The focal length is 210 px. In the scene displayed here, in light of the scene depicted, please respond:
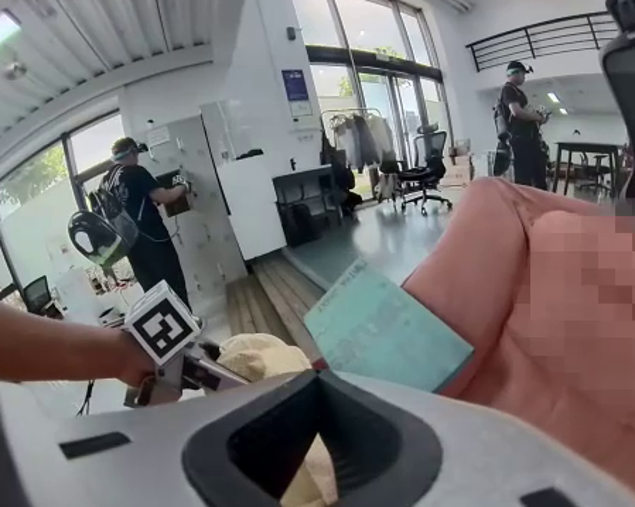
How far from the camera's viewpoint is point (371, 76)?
128.68 inches

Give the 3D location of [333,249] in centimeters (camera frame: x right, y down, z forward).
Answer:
(15.2, -4.3, 206.9)

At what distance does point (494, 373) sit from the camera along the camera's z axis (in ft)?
0.825

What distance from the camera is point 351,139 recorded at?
2840 millimetres

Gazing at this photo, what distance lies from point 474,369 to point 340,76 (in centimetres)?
420.3

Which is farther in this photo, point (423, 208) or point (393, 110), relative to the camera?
point (393, 110)

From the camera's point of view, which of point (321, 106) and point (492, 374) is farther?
point (321, 106)

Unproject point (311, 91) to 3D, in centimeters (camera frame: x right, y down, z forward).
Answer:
(-8.0, -228.5, 261.5)

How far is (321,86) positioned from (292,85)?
720mm

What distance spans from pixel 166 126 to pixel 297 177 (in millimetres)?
1527

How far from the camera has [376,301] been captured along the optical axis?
1.112 feet

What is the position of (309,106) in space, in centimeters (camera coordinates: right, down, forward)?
(-11.8, -204.6, 266.3)

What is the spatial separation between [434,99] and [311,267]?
199.91 inches

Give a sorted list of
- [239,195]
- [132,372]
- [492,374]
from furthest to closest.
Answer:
[239,195] > [492,374] > [132,372]

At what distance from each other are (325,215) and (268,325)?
1924 mm

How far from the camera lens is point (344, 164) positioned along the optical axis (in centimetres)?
283.0

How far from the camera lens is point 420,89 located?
373.7cm

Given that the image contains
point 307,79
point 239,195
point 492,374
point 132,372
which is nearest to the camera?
point 132,372

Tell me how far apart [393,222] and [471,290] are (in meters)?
2.349

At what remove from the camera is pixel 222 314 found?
1795mm

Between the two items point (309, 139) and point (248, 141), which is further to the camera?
point (309, 139)

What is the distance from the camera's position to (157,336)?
20.2cm

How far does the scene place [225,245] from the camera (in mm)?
2211
